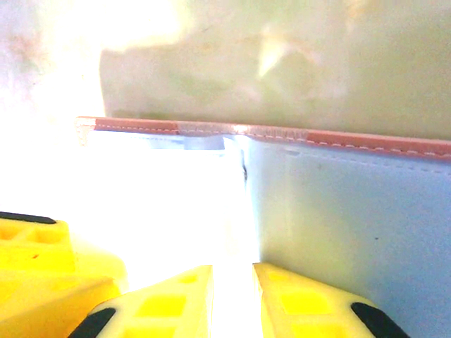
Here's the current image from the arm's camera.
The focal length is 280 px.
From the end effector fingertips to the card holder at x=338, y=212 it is 43 millimetres.
